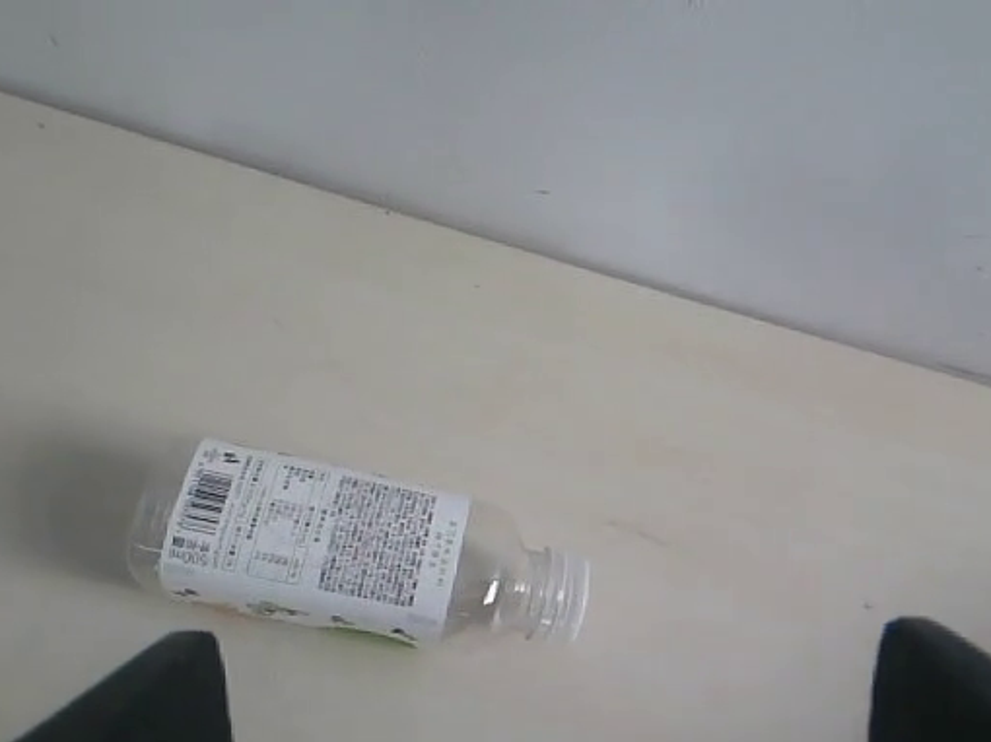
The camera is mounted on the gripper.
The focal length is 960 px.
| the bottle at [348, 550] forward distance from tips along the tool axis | 23.2 cm |
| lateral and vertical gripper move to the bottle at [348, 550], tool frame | 7.3 cm left, 10.1 cm down |
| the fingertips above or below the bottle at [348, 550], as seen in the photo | below |
